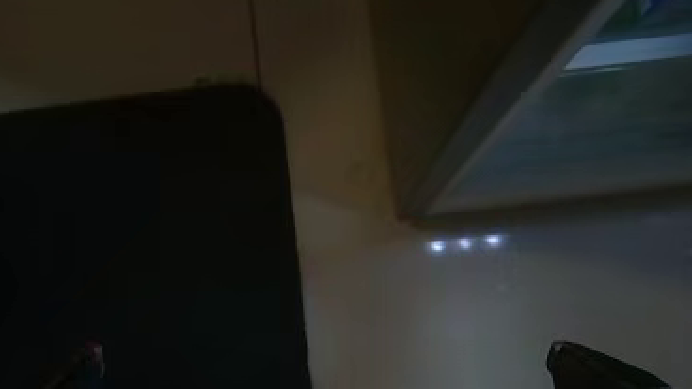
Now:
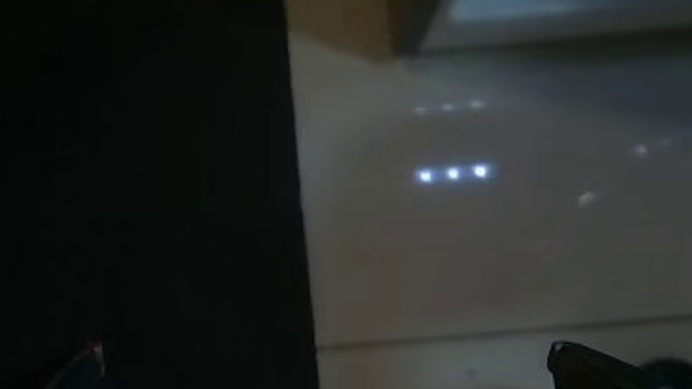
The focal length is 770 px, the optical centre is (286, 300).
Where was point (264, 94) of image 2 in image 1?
[268, 256]
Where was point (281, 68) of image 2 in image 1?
[284, 228]
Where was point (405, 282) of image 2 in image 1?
out of view
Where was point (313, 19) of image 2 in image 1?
[315, 177]
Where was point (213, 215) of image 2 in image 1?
[221, 381]
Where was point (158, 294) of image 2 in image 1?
out of view
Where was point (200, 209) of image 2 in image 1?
[207, 375]
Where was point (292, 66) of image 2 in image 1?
[295, 226]
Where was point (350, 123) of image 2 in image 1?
[356, 281]
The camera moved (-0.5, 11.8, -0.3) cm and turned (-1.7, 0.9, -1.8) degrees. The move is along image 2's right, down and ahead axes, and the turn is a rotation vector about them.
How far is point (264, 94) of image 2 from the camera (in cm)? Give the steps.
In image 1: (268, 256)
Lens distortion: small
With the camera's turn undone = (268, 256) rotated by (1.7, -0.9, 1.8) degrees = (258, 232)
Parallax in y = 232 − 94 = 138 px
Pixels from centre = 232 − 300 = -68 px
Depth = (focal length × move down − pixels from centre × move ahead) ÷ parallax = (770 × 11.8 − (-68) × (-0.3)) ÷ 138 = (9086 − 20.4) ÷ 138 = 9065.6 ÷ 138 = 65.7 cm
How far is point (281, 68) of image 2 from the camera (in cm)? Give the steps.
In image 1: (284, 228)
Lens distortion: small
With the camera's turn undone = (284, 228) rotated by (1.7, -0.9, 1.8) degrees = (275, 205)
Parallax in y = 205 − 68 = 137 px
Pixels from centre = 205 − 300 = -95 px
Depth = (focal length × move down − pixels from centre × move ahead) ÷ parallax = (770 × 11.8 − (-95) × (-0.3)) ÷ 137 = (9086 − 28.5) ÷ 137 = 9057.5 ÷ 137 = 66.1 cm
